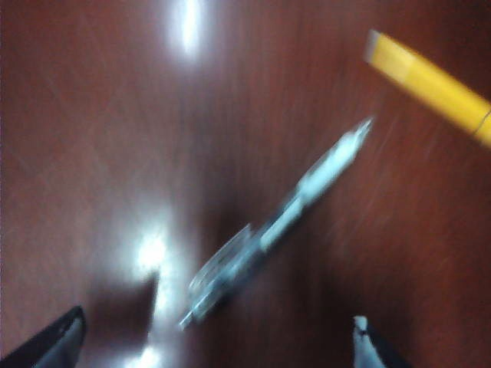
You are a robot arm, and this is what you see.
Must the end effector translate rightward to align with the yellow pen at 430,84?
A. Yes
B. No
A. Yes
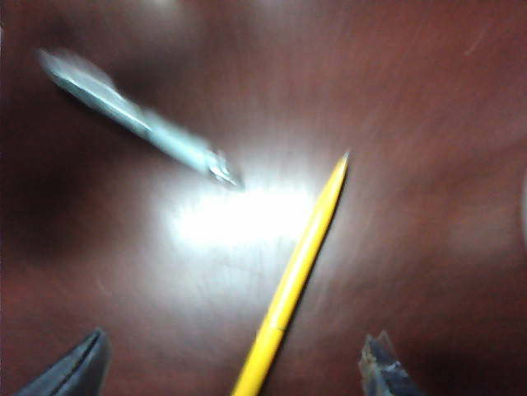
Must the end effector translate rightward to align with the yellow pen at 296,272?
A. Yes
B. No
A. Yes
